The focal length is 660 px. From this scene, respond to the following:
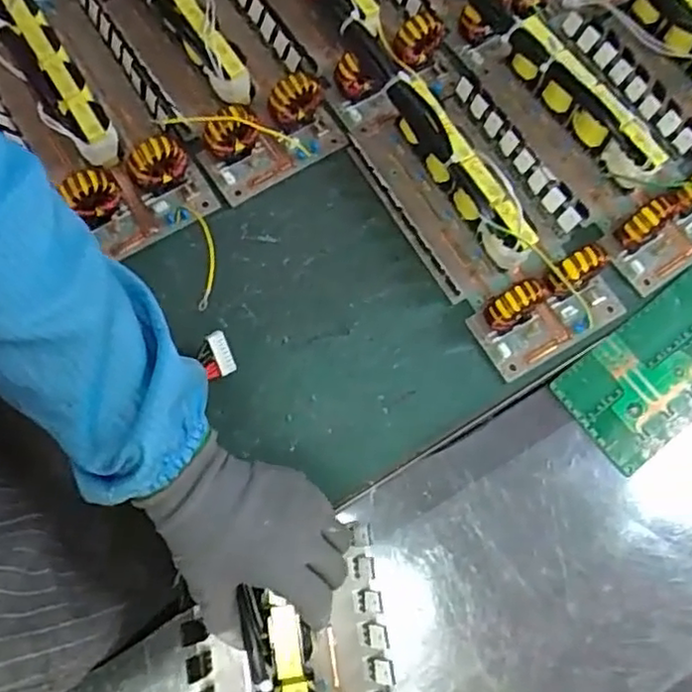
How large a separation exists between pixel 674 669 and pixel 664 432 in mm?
182

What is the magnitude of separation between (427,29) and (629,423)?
0.406 meters

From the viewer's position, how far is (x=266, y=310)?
57.4cm

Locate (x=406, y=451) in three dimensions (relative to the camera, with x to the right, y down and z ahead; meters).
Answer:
(0.050, 0.086, 0.541)

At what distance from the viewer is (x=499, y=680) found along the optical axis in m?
0.494

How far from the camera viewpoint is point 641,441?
0.553 m

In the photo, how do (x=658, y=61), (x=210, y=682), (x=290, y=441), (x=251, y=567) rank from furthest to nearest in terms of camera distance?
1. (x=658, y=61)
2. (x=290, y=441)
3. (x=210, y=682)
4. (x=251, y=567)

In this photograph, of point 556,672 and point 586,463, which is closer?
point 556,672

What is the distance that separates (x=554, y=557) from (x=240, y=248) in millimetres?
371

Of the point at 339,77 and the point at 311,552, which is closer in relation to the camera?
the point at 311,552

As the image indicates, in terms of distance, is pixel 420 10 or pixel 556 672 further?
pixel 420 10

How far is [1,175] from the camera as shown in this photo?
306 millimetres

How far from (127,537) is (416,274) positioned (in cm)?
32.6

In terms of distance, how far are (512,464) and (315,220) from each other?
0.277 m

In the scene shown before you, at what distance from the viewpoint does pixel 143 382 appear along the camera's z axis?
377 millimetres

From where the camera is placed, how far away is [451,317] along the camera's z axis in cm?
58.3

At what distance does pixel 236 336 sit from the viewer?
1.855ft

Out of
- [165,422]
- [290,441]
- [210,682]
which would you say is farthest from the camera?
[290,441]

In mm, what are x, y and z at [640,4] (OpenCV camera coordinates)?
(304, -352, 682)

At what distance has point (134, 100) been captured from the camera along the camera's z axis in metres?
0.632

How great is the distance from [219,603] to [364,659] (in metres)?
0.127

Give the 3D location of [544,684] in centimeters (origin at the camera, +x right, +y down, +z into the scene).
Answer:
(14.8, 25.2, 49.2)

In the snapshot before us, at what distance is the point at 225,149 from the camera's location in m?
0.599
